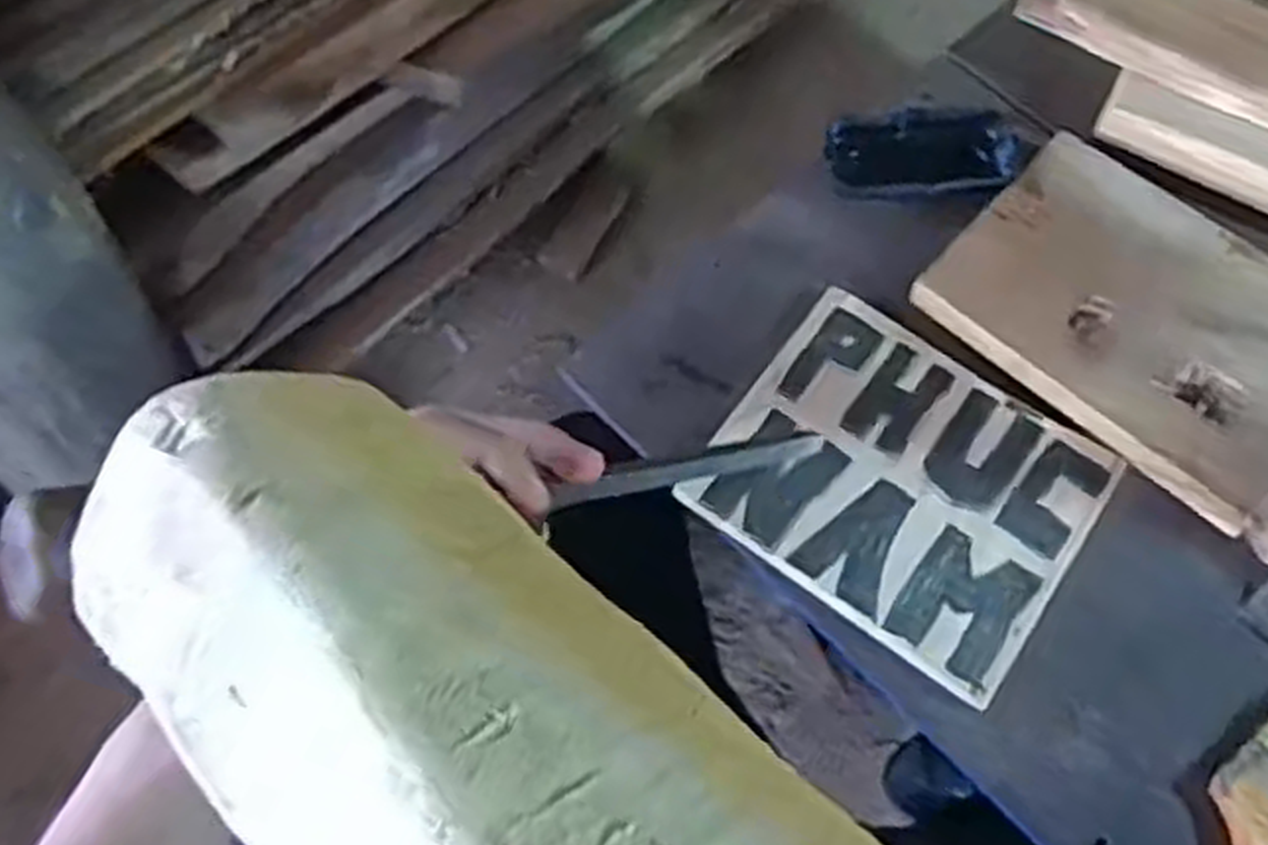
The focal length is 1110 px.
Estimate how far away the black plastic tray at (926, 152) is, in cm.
64.9
